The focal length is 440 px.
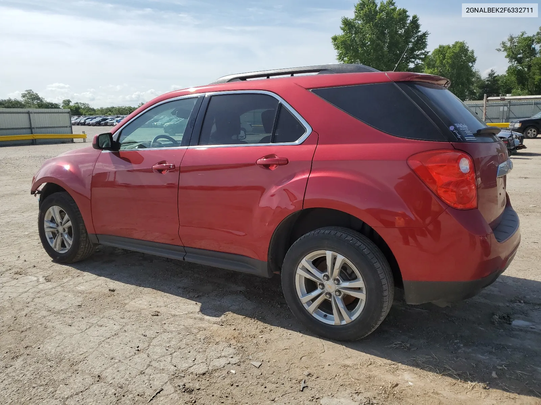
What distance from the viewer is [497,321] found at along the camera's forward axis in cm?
334

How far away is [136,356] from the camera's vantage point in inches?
116

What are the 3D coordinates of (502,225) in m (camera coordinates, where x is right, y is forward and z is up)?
(1.59, 3.02, -0.16)

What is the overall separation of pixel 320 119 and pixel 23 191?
9097 mm

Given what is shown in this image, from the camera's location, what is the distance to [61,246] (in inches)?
192

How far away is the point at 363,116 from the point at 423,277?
1.12 metres

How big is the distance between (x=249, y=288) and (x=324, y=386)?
64.8 inches

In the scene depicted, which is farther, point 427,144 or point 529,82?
point 529,82

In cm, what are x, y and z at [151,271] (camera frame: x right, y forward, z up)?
(-125, 466, -73)

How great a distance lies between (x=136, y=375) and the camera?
2.73m

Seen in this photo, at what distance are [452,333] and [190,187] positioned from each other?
2.31m

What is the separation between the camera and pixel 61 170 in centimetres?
471

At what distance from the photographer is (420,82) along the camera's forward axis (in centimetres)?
300

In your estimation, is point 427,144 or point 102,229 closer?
point 427,144

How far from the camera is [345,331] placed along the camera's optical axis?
3.02 metres

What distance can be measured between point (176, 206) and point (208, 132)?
27.5 inches

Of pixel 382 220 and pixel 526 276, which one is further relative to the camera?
pixel 526 276

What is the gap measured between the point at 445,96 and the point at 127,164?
2.81 metres

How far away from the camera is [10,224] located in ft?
22.3

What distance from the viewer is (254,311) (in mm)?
3631

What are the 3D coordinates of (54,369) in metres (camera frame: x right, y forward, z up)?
(-1.38, 2.82, -1.07)

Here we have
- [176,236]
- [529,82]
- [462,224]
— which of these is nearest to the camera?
[462,224]

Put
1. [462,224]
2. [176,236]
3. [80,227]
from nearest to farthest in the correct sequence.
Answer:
[462,224], [176,236], [80,227]
